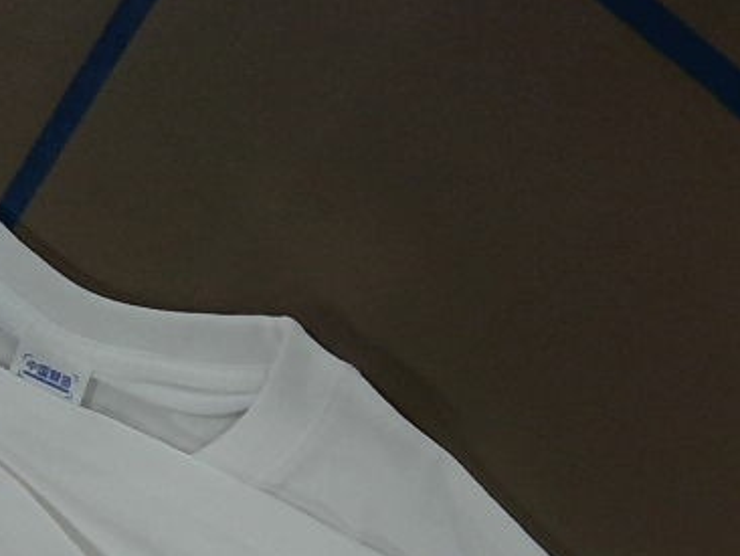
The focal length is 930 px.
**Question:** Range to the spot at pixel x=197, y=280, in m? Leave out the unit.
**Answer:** 0.325

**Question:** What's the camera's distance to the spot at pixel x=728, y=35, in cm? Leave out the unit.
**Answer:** 27.6

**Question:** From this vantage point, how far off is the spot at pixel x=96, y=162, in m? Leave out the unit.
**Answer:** 0.325

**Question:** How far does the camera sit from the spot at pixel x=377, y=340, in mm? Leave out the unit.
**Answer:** 315

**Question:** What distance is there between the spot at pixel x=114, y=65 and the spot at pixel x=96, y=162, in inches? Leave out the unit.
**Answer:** 1.3

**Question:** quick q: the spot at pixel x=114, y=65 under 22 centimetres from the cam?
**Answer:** No

